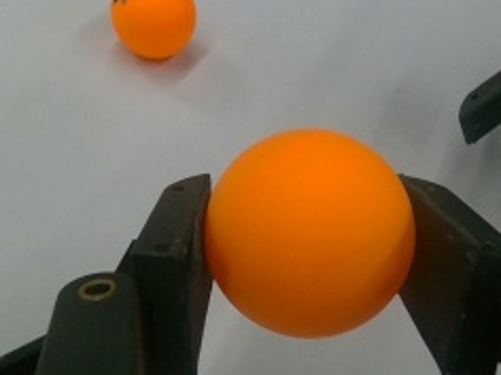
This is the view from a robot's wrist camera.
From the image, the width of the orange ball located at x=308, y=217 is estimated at 4.0 centimeters.
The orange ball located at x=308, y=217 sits 8.1 centimeters from the camera.
